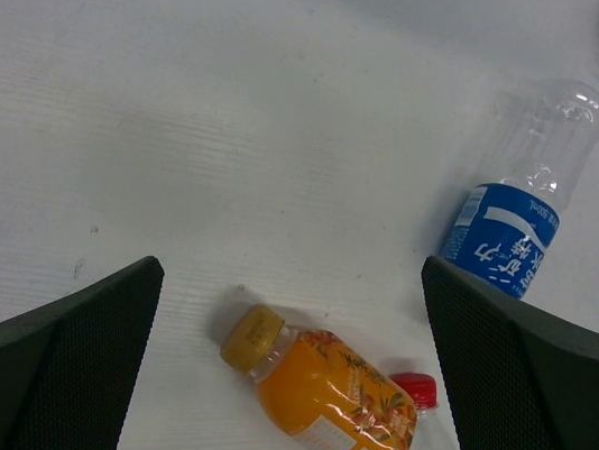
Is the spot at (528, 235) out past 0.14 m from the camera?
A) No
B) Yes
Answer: B
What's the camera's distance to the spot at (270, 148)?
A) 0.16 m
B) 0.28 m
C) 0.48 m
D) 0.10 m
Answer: B
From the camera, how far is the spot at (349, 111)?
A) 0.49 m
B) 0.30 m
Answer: B
